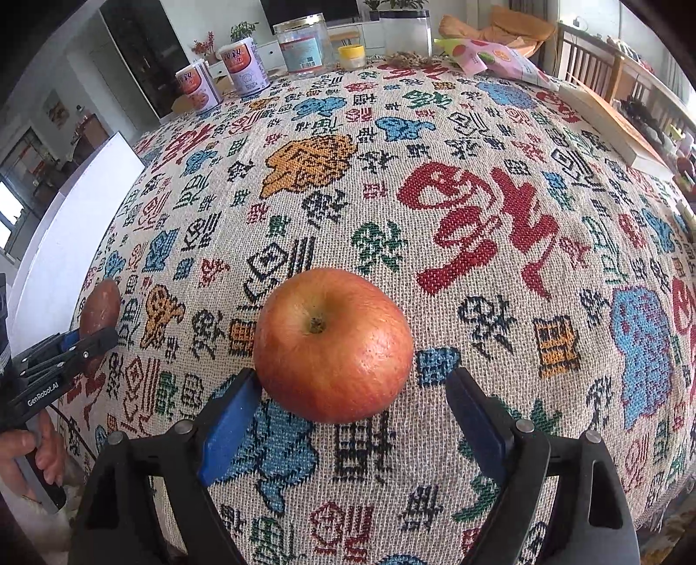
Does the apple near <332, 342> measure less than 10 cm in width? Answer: yes
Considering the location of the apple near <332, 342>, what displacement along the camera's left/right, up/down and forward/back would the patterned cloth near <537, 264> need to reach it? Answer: left by 12.6 cm / down by 3.7 cm / back by 5.0 cm
